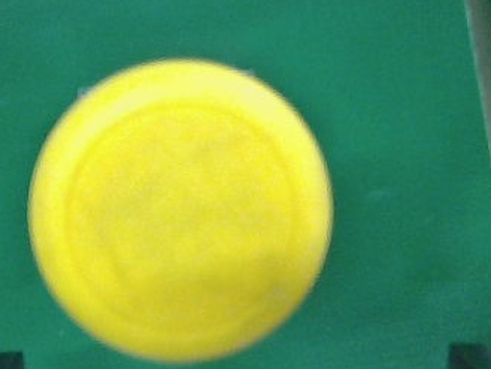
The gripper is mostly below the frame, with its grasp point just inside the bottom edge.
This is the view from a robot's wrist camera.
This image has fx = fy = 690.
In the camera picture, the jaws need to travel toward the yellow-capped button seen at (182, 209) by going up.
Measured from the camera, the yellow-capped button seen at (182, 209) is 142 millimeters away.
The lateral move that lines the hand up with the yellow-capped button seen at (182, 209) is 11 millimeters left.
